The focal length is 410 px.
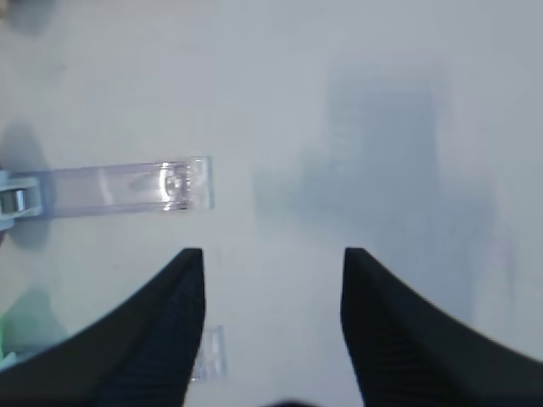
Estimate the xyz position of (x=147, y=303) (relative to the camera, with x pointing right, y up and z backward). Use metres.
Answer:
(-0.026, -0.023, -0.086)

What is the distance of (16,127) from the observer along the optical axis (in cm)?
29.0

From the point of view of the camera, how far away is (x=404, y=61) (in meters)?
0.28

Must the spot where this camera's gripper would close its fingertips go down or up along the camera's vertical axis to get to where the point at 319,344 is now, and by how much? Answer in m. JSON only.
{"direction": "down", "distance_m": 0.088}

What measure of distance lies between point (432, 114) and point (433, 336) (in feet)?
0.79

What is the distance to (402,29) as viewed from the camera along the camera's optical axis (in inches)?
11.08

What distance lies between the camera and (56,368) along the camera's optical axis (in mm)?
61

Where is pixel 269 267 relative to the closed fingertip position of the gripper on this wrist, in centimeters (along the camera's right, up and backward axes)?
(-0.3, -3.0, -17.6)

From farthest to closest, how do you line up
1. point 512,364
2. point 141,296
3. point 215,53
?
point 215,53, point 141,296, point 512,364

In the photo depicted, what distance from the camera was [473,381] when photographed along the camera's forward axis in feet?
0.19

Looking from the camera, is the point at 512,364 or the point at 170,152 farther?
the point at 170,152

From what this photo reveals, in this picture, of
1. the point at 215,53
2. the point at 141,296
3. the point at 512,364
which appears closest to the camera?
the point at 512,364

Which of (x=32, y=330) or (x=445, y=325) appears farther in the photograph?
(x=32, y=330)

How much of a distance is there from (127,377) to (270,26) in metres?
0.26

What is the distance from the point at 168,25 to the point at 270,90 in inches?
3.19

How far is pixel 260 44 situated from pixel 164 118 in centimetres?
8.4

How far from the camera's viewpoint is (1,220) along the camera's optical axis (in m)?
0.27

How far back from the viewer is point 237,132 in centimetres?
28.9

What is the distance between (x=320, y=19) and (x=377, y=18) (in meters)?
0.04

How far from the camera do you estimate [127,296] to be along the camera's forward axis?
11.90 inches

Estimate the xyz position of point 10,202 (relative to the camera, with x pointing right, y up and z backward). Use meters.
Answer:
(-0.166, -0.007, -0.263)

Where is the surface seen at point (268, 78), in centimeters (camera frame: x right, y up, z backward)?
(-0.4, 7.7, -28.5)

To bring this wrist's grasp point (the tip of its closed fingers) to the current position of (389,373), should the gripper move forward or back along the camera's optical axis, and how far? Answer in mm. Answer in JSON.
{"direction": "back", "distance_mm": 41}

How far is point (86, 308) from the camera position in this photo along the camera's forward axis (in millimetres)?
303

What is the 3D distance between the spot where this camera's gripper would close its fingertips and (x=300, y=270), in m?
0.18

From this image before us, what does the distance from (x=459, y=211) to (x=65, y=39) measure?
29.6 centimetres

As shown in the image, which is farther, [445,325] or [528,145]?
[528,145]
